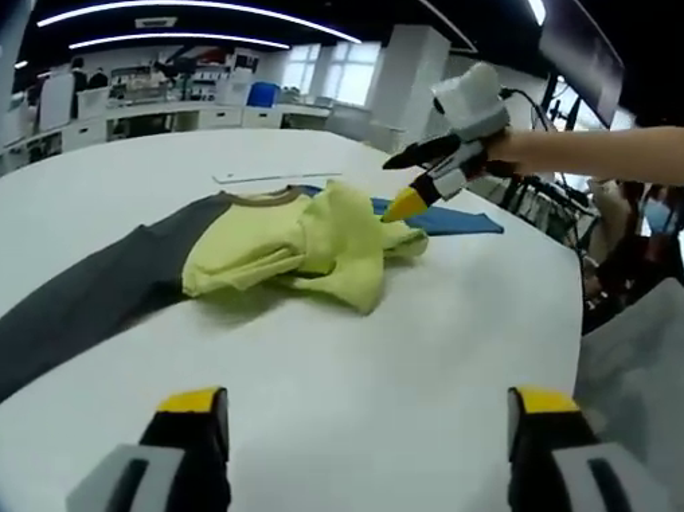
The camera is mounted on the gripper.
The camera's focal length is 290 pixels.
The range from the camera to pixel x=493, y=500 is 11.0 cm.
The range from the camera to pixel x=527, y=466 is 5.5 cm.
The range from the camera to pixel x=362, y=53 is 507.2 cm.
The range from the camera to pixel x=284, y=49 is 593.2 cm.
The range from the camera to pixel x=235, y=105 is 219.4 cm.
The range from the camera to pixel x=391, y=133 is 387.3 cm.
